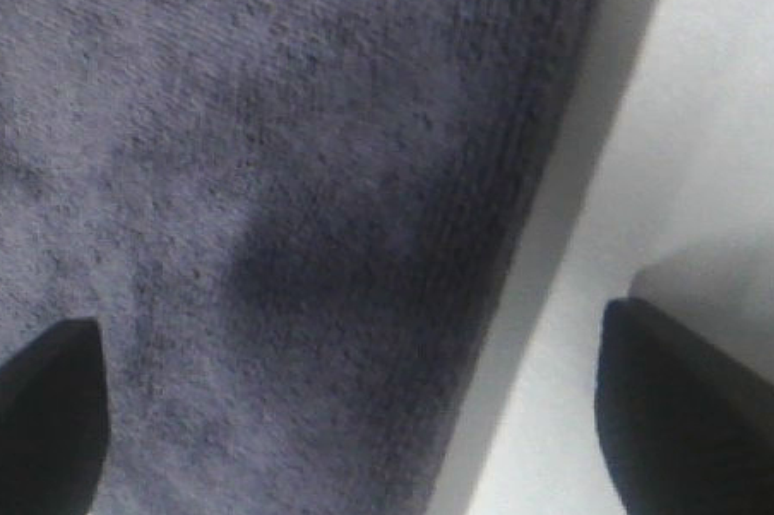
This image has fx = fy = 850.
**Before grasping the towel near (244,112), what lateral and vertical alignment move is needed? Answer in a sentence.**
Slide 16 millimetres to the left and 30 millimetres up.

